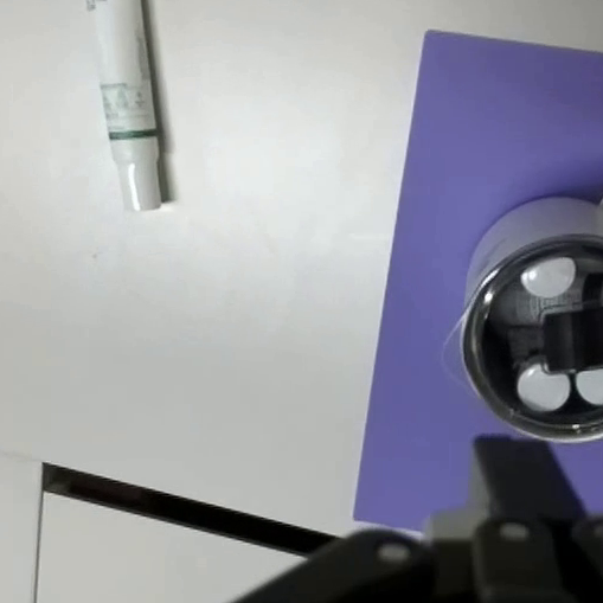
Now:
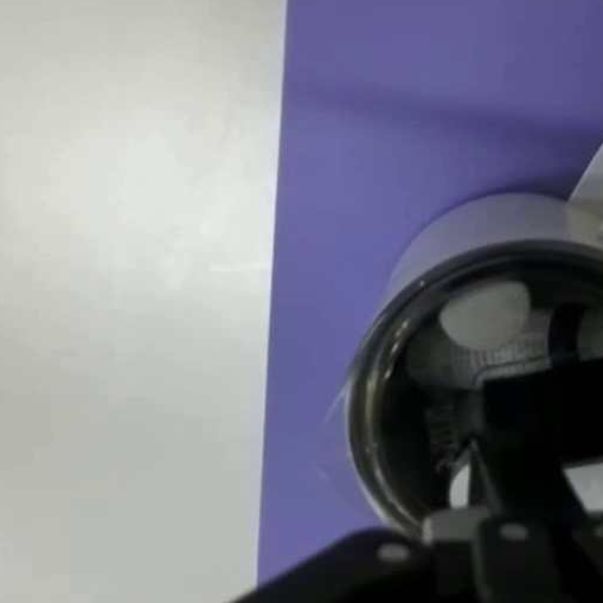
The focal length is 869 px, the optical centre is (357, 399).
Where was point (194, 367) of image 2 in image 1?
[331, 305]
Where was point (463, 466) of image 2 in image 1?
[529, 365]
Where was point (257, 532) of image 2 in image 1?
[364, 423]
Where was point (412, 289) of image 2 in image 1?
[505, 262]
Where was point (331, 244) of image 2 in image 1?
[434, 224]
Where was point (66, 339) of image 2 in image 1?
[243, 281]
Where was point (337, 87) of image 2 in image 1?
[448, 119]
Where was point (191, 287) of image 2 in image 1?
[334, 249]
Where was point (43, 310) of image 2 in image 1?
[228, 260]
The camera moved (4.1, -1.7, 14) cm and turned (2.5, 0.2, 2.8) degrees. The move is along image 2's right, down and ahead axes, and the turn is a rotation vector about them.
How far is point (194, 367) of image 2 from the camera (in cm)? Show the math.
In image 1: (331, 305)
Lens distortion: small
With the camera's turn undone = (331, 305) rotated by (-2.5, -0.2, -2.8) degrees = (324, 345)
Parallax in x = 324 - 194 = 130 px
Pixels from centre = 324 - 357 = -33 px
Depth = (focal length · move right - pixels from centre · move ahead) / parallax = (869 · 4.1 - (-33) · 14) / 130 = (3562.9 - (-462)) / 130 = 4024.9 / 130 = 31.0 cm
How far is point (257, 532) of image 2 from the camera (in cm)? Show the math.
In image 1: (364, 423)
Lens distortion: small
With the camera's turn undone = (364, 423) rotated by (-2.5, -0.2, -2.8) degrees = (363, 461)
Parallax in x = 363 - 257 = 106 px
Pixels from centre = 363 - 357 = 6 px
Depth = (focal length · move right - pixels from centre · move ahead) / parallax = (869 · 4.1 - 6 · 14) / 106 = (3562.9 - 84) / 106 = 3478.9 / 106 = 32.8 cm
